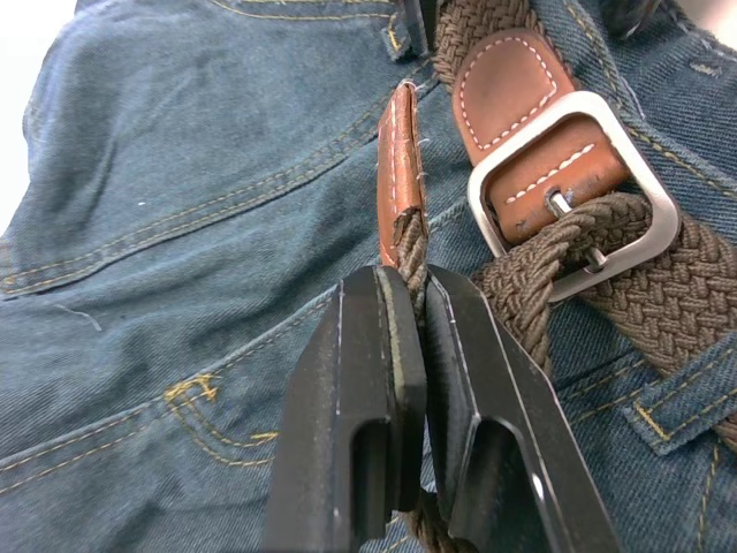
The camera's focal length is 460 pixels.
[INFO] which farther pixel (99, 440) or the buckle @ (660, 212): Pixel (99, 440)
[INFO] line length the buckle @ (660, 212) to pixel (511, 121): 46 mm
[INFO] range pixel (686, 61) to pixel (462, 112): 58 mm
